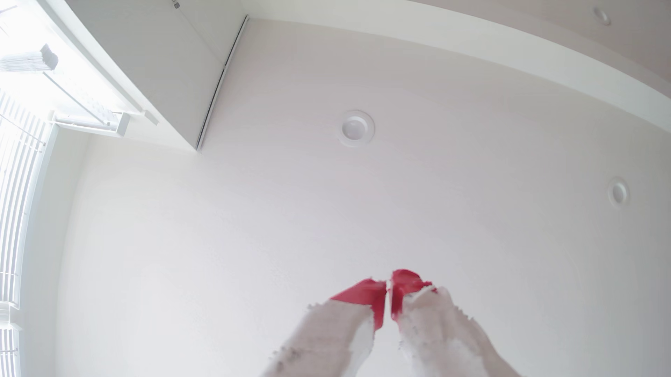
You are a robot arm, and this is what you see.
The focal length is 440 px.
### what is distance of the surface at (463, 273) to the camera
about 34.7 inches

